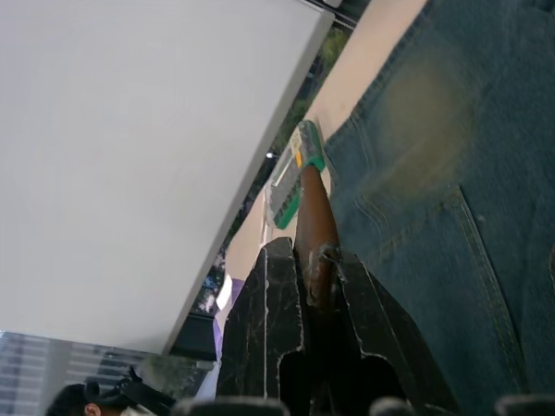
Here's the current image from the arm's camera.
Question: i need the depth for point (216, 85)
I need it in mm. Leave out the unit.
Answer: 714

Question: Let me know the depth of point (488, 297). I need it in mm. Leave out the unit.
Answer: 212

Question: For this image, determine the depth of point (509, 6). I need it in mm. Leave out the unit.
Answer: 240

